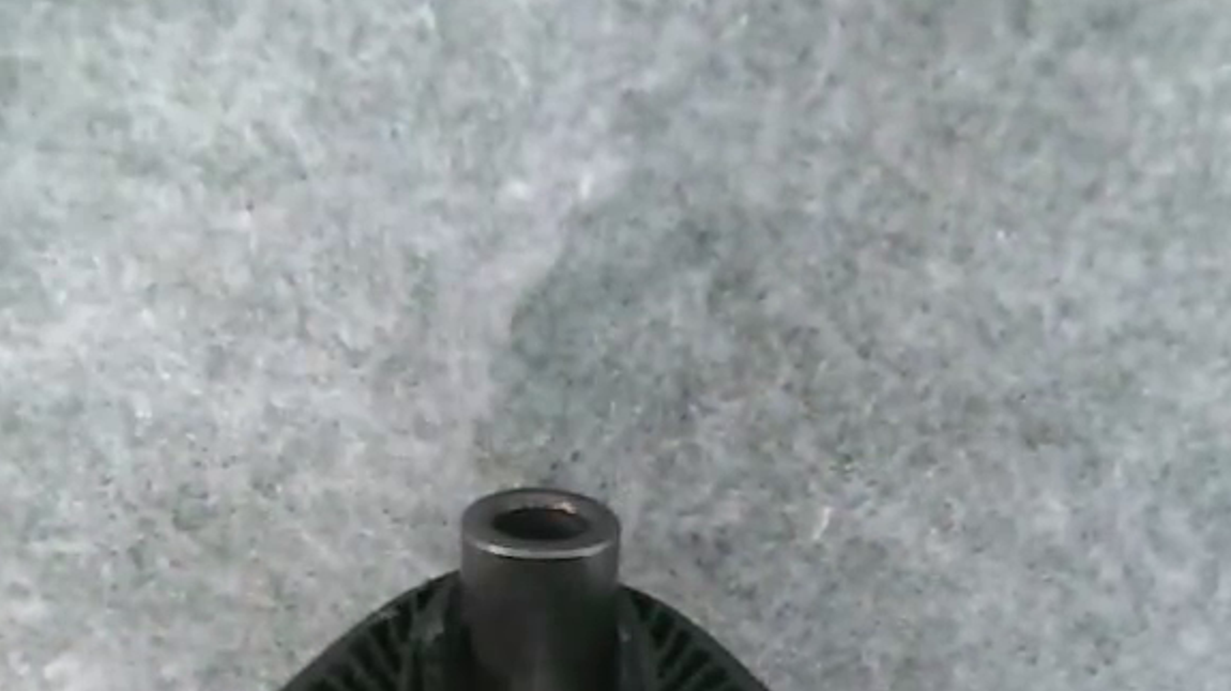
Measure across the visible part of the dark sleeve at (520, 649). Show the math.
True span: about 1.9 cm
Edges: (462, 651), (620, 648)
Span in pixels = sqrt((620 - 462)^2 + (651 - 648)^2) = 158 px
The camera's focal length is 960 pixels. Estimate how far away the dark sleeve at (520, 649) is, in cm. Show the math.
Depth = focal length * true span / span in pixels = 960 * 1.9 / 158 = 11.5 cm
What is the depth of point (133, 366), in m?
0.129
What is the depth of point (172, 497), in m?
0.132
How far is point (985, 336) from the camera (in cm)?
13.4
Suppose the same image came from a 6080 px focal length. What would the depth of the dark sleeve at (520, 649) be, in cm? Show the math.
Depth = focal length * true span / span in pixels = 6080 * 1.9 / 158 = 73.1 cm
